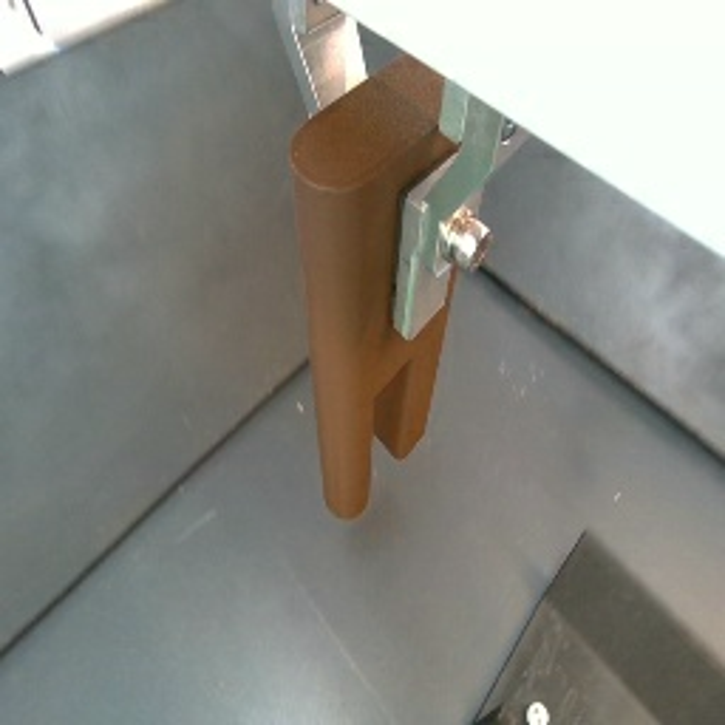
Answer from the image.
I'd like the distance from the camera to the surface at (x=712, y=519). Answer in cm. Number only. 29.3
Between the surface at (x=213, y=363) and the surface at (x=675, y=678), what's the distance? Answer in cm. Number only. 30.7
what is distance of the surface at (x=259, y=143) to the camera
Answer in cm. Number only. 32.6
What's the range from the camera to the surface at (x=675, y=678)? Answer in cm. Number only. 23.0
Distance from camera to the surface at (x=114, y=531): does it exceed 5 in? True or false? True.
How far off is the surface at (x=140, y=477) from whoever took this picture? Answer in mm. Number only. 294
